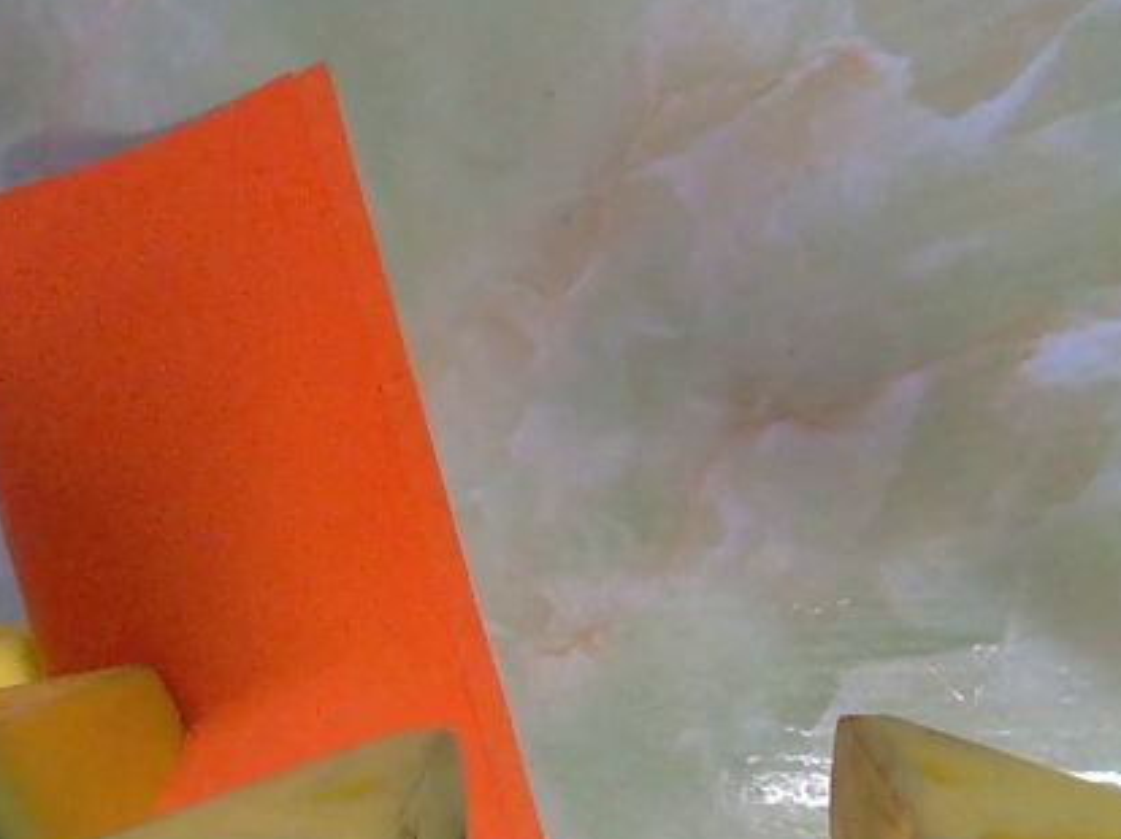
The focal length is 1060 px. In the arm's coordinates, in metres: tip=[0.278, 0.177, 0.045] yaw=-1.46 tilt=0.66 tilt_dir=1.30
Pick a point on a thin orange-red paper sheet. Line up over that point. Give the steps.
Thin orange-red paper sheet: pixel (171, 320)
Where the gripper would land: (815, 632)
Gap right in the picture ≈ -0.112 m
Gap up in the picture ≈ 0.029 m
Picture right, in the arm's axes = (cos(yaw), sin(yaw)) = (cos(-1.46), sin(-1.46)) = (0.111, -0.994)
Picture up, in the arm's axes = (-sin(yaw), cos(yaw)) = (0.994, 0.111)
Move = gap right * picture right + gap up * picture up = -0.112 * (0.111, -0.994) + 0.029 * (0.994, 0.111) = (0.016, 0.115) m
New position = tip + move = (0.278, 0.177) + (0.016, 0.115) = (0.294, 0.292) m
Distance to move = sqrt(0.016^2 + 0.115^2) = 0.116 m
Lined up before the move (within 0.02 m)? 0.116 >= 0.02, so no
